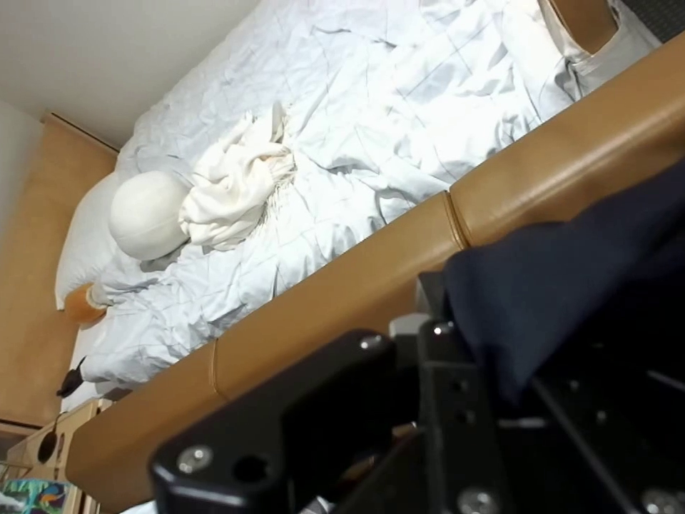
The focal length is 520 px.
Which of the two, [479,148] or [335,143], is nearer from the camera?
[479,148]

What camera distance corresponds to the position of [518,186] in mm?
812

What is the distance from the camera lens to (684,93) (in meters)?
0.70

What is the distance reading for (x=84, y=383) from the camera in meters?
1.97

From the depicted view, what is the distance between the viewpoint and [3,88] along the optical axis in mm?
2627

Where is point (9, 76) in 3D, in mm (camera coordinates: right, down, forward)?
(-1604, -873, 2567)

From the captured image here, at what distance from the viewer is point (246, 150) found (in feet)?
5.37

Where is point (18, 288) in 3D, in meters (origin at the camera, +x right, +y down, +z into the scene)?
(-1.342, 0.129, 2.208)

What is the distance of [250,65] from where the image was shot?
2.12m

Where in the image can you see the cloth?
[558,278]

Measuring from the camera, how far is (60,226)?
2.48 metres

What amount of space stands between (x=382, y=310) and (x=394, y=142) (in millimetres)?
495

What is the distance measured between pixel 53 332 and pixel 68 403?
1.167ft

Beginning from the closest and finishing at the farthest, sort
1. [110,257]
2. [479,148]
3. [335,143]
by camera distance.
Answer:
1. [479,148]
2. [335,143]
3. [110,257]

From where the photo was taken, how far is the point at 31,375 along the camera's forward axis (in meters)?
2.07

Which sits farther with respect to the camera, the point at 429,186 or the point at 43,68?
the point at 43,68

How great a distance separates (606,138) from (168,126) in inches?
85.43

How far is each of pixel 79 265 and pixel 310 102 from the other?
4.106ft
